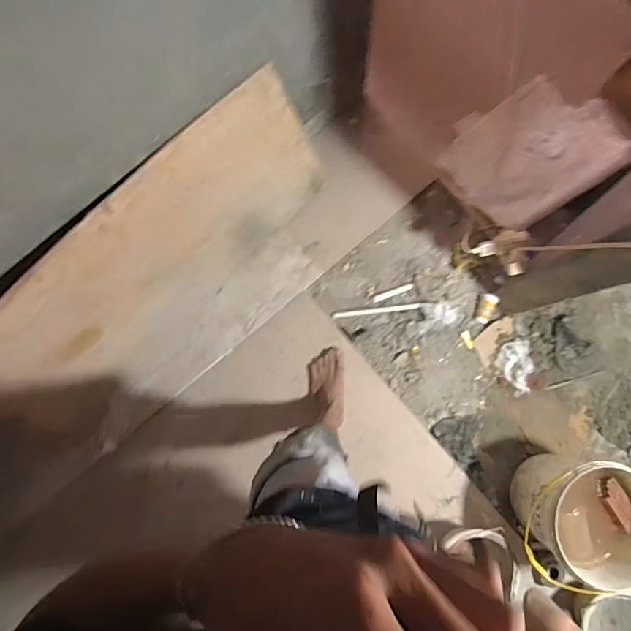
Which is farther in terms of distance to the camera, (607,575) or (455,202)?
(455,202)

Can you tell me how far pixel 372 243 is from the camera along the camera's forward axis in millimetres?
1513

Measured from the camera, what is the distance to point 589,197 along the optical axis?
1.41m

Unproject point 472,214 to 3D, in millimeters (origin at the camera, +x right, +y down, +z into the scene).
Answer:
(539, -340, 1439)

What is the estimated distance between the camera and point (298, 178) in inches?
55.19

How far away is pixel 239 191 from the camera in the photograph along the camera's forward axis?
1304mm

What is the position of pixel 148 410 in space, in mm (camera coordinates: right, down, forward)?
(-494, 291, 1439)

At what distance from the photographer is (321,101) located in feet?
4.29

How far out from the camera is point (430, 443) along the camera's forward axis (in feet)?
4.56

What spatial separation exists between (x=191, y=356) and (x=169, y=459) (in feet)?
1.07

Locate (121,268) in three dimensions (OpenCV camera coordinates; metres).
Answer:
(-0.479, -0.118, 1.209)

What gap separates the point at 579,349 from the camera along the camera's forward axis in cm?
147.6

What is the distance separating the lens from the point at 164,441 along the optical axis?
1.46 m

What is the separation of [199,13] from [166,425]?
3.632 ft

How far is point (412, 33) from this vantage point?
63.97 inches

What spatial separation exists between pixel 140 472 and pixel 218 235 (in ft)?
2.52

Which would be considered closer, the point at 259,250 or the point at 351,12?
the point at 351,12

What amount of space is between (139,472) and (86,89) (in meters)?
1.07

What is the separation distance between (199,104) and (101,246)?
1.325ft

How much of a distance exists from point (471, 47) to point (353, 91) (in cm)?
59.4

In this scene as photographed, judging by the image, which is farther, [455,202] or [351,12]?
[455,202]
